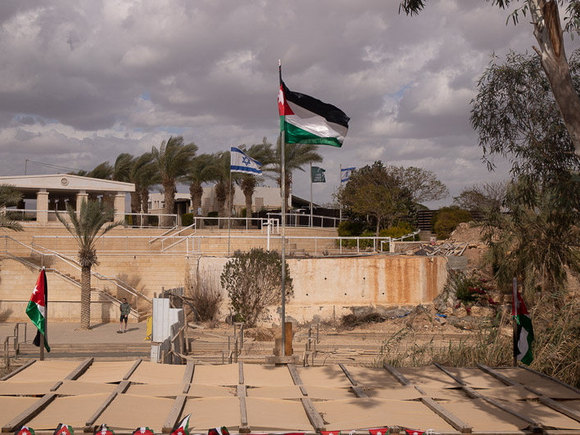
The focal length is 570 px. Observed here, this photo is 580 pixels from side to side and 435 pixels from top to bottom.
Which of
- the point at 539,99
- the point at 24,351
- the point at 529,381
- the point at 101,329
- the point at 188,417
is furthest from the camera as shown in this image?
the point at 101,329

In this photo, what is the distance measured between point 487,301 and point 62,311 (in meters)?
20.7

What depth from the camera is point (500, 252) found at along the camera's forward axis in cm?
2664

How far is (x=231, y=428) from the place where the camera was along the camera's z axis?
636 cm

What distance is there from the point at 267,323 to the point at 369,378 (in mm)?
17769

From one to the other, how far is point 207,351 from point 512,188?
10.7 meters

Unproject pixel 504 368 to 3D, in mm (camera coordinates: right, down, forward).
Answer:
(3634, 2556, 9583)

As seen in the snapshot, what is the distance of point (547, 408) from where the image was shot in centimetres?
750

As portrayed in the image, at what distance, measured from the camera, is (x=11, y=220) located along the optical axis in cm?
2750

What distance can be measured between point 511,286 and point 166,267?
17.3 metres

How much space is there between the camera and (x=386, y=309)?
26584mm

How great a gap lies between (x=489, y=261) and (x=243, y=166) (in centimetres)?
1313

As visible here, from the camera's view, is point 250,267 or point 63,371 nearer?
point 63,371

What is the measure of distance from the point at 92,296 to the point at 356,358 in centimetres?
1695

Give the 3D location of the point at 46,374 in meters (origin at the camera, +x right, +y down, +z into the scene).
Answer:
(-3.61, 2.32, 8.51)

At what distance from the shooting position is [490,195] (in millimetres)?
46014

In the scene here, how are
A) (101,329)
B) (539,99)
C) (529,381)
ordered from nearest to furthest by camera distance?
(529,381) → (539,99) → (101,329)

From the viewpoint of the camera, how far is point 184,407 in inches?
284

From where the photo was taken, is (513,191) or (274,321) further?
(274,321)

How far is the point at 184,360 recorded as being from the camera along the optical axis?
15.6 metres

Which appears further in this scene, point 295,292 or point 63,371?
point 295,292

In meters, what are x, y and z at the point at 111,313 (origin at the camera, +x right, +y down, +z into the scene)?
(-8.86, 4.78, 28.49)

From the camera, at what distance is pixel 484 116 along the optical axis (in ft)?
43.0
